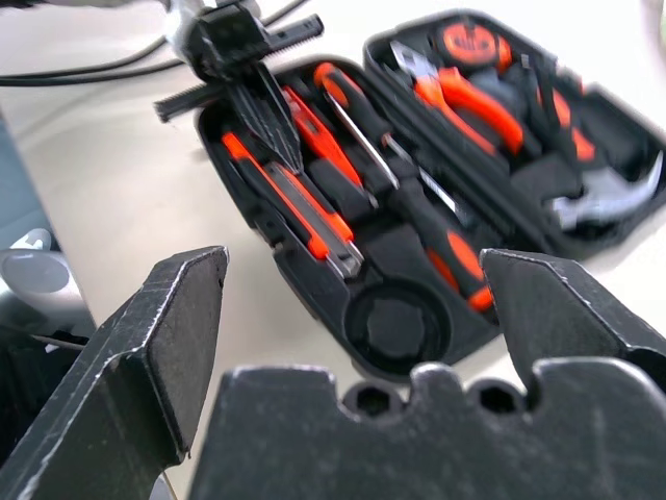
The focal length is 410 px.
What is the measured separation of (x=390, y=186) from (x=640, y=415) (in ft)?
0.763

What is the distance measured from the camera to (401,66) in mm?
331

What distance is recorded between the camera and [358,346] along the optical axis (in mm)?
219

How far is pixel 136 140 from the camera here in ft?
1.010

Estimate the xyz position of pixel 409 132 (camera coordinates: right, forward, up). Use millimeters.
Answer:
(59, 300, 83)

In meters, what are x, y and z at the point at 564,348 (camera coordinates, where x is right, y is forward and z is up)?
(0.040, 0.070, -0.017)

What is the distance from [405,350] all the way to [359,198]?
101mm

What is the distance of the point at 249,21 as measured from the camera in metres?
0.252

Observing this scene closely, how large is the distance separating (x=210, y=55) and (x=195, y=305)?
0.228 meters

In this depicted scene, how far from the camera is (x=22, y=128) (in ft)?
1.017

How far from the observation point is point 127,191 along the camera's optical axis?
284mm

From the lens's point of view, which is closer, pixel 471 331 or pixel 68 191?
pixel 471 331

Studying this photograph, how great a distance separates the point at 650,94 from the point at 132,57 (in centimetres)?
45.1

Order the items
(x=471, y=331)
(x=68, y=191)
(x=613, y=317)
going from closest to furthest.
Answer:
(x=613, y=317) → (x=471, y=331) → (x=68, y=191)

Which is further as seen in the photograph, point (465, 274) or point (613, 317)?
point (465, 274)

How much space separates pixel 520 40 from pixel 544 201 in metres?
0.170

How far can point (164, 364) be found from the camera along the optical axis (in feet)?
0.207

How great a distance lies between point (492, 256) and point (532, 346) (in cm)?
2.5

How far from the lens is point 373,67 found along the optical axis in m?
0.323

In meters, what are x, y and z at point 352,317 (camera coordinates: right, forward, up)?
(0.013, 0.227, -0.038)

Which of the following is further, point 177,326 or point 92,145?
point 92,145

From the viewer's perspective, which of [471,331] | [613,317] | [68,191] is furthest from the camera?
[68,191]

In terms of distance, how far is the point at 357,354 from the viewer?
21.1 cm
